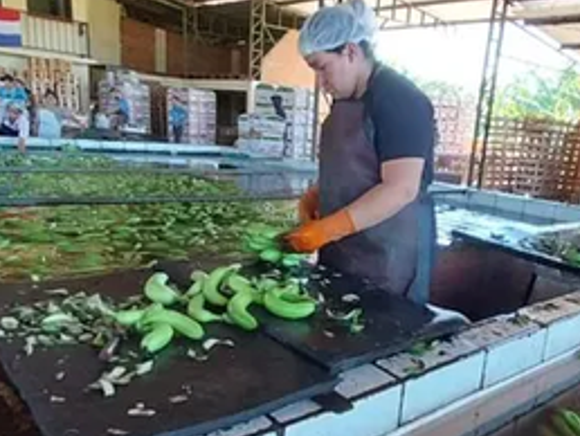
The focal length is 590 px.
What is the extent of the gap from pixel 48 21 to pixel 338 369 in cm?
2290

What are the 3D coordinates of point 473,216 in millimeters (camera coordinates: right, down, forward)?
(2769, 6, 8703)

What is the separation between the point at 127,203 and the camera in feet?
21.9

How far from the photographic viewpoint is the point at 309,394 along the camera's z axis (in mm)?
1642

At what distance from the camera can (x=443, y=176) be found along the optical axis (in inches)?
686

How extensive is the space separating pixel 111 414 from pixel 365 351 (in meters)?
0.77

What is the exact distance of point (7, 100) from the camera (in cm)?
1459

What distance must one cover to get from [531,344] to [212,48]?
28.1 m

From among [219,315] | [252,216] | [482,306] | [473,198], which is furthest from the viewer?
[473,198]

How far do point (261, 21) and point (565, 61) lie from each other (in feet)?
36.8

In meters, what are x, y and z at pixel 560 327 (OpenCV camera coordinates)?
(1.26, 0.51, 2.60)

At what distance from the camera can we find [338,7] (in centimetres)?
260

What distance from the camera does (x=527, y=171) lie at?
48.0 ft

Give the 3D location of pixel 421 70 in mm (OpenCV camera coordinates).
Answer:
(7843, -8421, 35184)

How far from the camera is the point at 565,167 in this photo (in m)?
14.2

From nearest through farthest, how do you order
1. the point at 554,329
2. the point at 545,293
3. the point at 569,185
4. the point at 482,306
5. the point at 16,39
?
the point at 554,329, the point at 545,293, the point at 482,306, the point at 569,185, the point at 16,39

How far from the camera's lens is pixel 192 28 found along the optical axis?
27.9m

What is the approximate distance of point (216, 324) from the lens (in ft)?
6.74

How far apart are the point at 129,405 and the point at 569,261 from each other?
312cm

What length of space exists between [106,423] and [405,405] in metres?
0.97

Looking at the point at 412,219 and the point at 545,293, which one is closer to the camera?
the point at 412,219

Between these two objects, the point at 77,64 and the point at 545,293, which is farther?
the point at 77,64

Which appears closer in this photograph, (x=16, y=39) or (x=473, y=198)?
(x=473, y=198)
